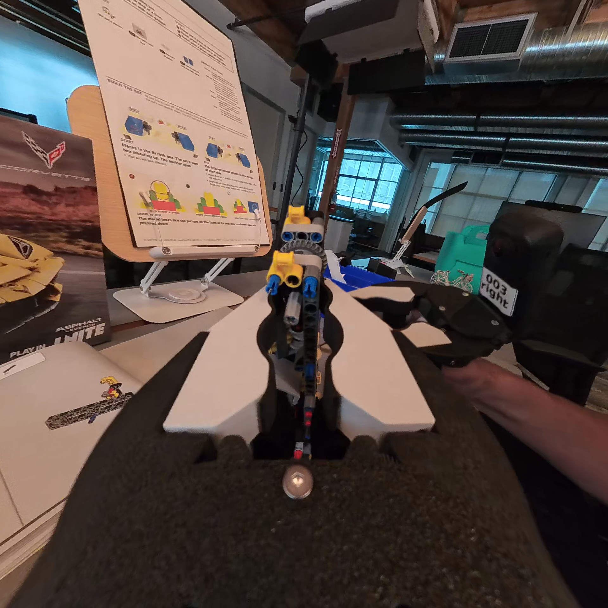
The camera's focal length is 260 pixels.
The z-distance from the camera to the spot at pixel 524,386 is 28 centimetres.
The distance of the spot at pixel 319,244 from the spot at pixel 524,386 is about 29 centimetres.
The spot at pixel 319,244 appears at a camera distance of 14 centimetres.
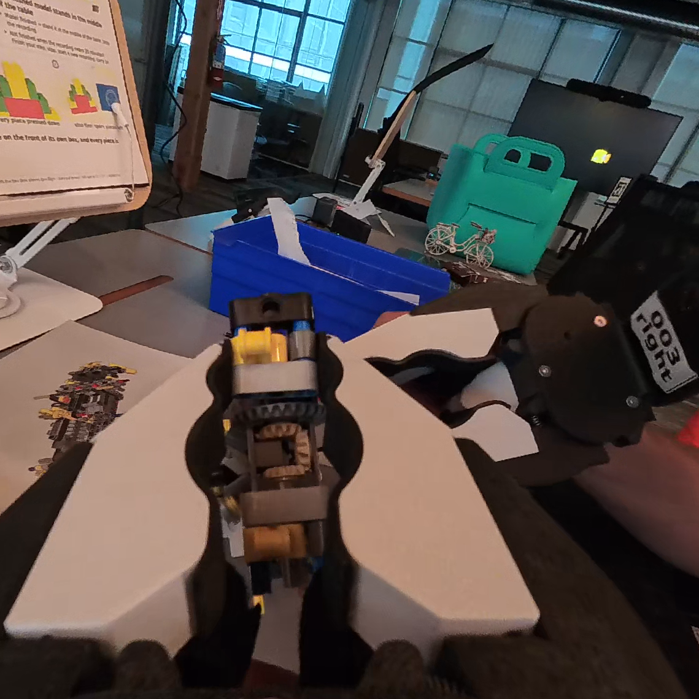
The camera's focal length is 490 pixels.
The z-distance from the camera to the spot at pixel 493,263 is 148 centimetres.
The distance of the spot at pixel 22,76 from the spot at pixel 647,553 is about 64 centimetres.
The spot at pixel 22,76 appears at a camera distance of 39 centimetres.
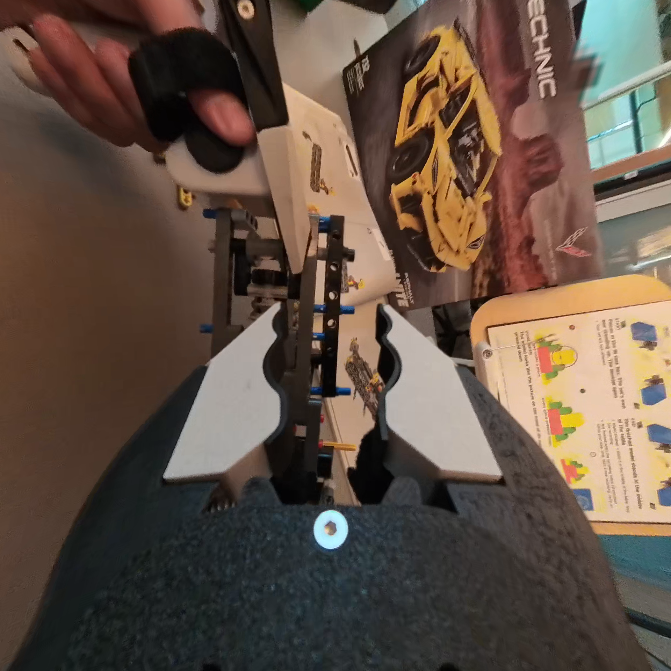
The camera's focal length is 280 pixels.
The z-distance from the camera to the spot at pixel 590,137 is 301 centimetres.
The distance of the spot at pixel 632,60 from the spot at pixel 222,231 is about 446 centimetres.
The spot at pixel 222,231 appears at a camera distance of 15 centimetres.
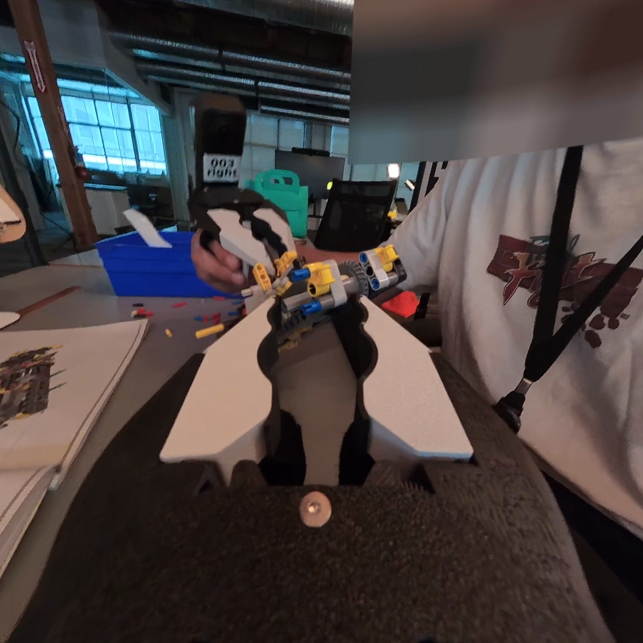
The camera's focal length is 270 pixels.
The z-distance from the camera to the spot at pixel 148,472 is 6 centimetres.
The distance of the spot at pixel 435,286 from the spot at pixel 173,371 is about 42 centimetres.
The spot at pixel 173,371 appears at a camera distance of 33 centimetres.
